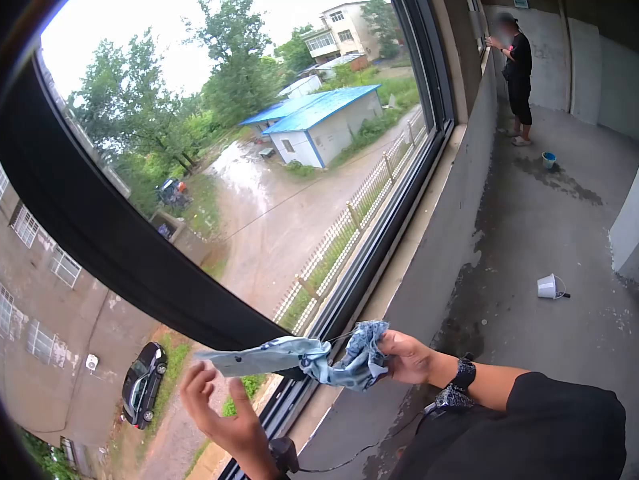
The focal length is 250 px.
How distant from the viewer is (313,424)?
0.46m

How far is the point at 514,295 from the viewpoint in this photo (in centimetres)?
123.2

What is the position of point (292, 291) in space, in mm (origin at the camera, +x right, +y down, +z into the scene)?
(-663, 1209, 5758)

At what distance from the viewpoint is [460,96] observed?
843mm

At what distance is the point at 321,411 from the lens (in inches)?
18.46

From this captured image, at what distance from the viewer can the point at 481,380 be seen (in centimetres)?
28.0

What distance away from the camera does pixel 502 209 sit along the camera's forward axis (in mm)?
1602

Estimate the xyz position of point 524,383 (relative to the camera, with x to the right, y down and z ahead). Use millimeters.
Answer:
(320, 227, 235)

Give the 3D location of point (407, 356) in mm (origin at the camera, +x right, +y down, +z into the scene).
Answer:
(124, 166, 307)

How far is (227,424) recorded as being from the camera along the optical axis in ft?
0.63

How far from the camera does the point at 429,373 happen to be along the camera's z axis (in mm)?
312

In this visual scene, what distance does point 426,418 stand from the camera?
17.52 inches
